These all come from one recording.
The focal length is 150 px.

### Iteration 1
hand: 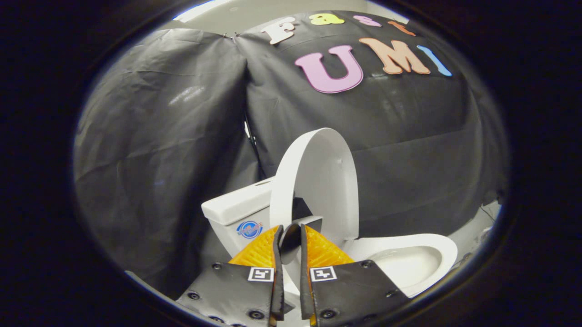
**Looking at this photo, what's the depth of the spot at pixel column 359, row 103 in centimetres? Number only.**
54.5

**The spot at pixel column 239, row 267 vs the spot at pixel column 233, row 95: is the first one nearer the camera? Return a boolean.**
true


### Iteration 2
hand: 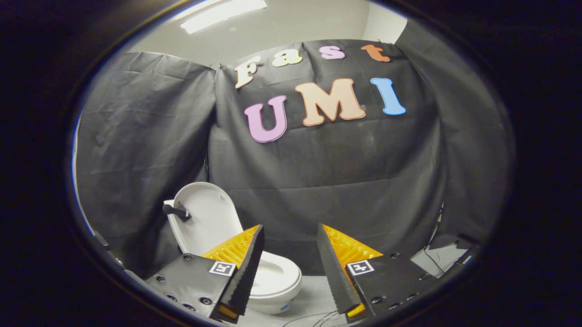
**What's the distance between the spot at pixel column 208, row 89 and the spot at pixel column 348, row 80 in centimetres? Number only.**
104.2

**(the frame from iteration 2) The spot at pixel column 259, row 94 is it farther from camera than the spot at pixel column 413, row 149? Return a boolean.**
true

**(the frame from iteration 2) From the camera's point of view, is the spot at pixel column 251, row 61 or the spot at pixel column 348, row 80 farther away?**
spot at pixel column 251, row 61

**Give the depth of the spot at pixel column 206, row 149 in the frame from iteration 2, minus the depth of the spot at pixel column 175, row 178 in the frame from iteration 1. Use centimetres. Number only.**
55.9

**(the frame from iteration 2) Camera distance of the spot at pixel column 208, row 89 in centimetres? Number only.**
88.5

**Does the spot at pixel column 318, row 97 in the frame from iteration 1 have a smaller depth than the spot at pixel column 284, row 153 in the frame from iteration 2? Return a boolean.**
true

